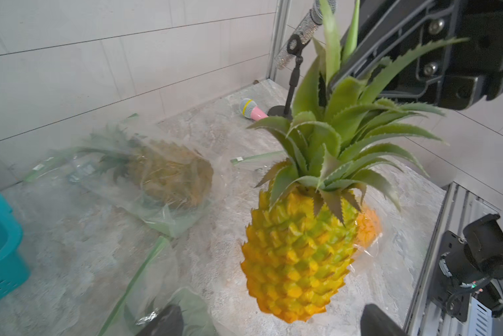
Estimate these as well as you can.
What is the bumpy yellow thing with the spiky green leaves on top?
A pineapple

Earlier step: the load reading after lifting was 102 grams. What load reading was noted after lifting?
The load reading was 102 grams.

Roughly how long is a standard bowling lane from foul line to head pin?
About 18 metres

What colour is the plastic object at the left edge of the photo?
It is teal.

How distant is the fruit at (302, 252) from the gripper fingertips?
approx. 2.8 inches

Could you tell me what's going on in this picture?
A pineapple with a leafy crown is held up beside black mechanical parts, above a grey surface with plastic-wrapped items and a tiled wall behind.

